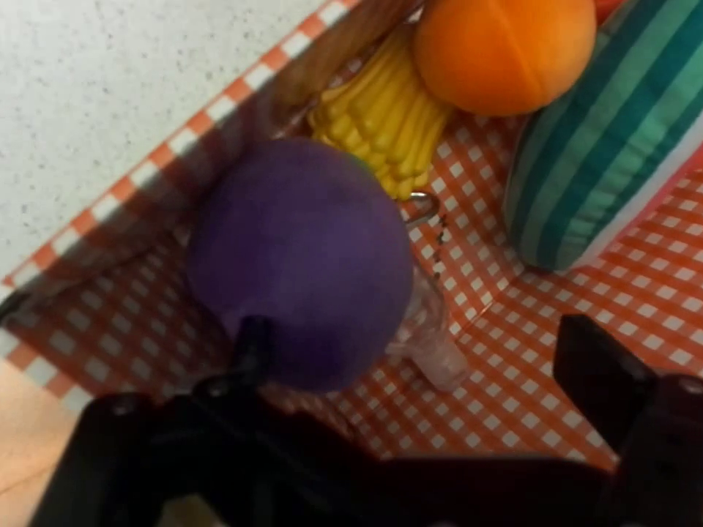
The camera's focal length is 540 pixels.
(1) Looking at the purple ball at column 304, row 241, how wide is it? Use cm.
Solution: About 6.4 centimeters across.
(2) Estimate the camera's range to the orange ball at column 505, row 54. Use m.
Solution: Depth: 0.166 meters.
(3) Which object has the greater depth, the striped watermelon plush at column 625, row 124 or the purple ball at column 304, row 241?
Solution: The striped watermelon plush is further.
